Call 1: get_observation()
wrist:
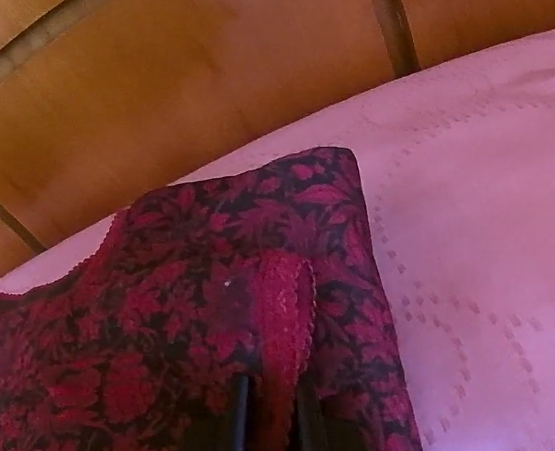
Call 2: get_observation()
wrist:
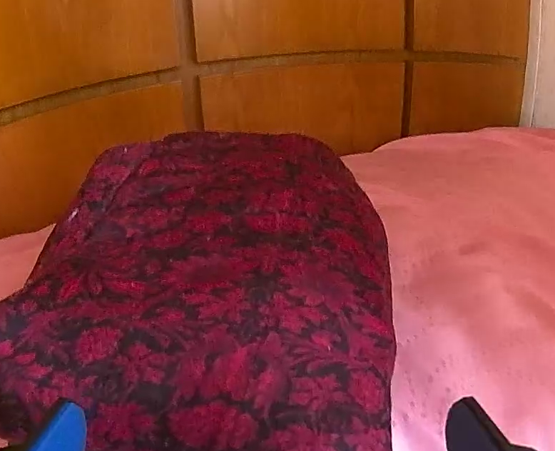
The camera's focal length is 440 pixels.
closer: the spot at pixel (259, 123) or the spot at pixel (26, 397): spot at pixel (26, 397)
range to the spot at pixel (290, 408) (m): 0.145
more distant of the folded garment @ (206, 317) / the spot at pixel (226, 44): spot at pixel (226, 44)
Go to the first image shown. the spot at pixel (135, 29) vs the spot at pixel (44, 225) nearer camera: spot at pixel (135, 29)
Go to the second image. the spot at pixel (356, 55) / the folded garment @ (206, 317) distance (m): 0.610
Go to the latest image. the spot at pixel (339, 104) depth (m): 0.704
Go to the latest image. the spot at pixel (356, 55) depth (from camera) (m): 0.665
